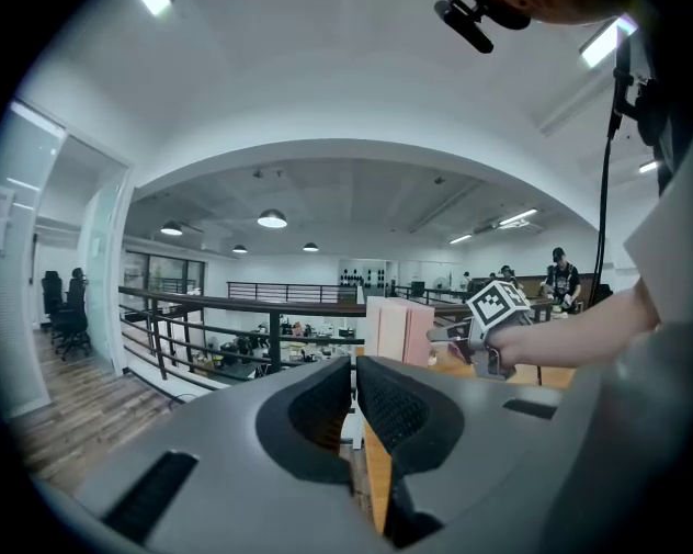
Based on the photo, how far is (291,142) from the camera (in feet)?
3.172

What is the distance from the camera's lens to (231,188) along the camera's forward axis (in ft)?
10.845

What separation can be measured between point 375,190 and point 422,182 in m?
1.188

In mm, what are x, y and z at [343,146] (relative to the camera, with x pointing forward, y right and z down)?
(1027, -23, -958)

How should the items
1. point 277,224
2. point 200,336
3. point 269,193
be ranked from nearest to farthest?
point 277,224, point 269,193, point 200,336

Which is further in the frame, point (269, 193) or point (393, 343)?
point (269, 193)

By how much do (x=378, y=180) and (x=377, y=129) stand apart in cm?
285.0

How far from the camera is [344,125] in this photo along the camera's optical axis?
0.961 m

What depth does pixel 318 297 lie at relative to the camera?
691.9 centimetres

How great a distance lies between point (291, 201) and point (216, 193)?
2.053 meters

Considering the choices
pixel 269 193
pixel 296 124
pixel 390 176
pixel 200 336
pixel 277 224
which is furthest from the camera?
pixel 200 336

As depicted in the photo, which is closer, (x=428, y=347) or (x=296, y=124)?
(x=428, y=347)

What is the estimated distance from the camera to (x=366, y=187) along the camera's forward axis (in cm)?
382.5

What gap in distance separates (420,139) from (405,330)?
135.8cm

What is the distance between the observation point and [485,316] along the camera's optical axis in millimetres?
229

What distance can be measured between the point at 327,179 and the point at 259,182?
63.17 inches

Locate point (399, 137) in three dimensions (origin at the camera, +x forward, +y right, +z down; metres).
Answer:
(0.956, 0.382, -1.013)

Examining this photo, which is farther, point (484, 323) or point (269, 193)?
point (269, 193)

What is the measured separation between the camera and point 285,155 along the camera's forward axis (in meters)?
1.092

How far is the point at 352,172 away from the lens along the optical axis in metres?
3.265

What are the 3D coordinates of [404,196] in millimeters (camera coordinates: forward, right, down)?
(4132, 1573, -2200)

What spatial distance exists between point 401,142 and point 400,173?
8.776ft

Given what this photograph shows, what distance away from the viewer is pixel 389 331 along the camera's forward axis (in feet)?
1.261
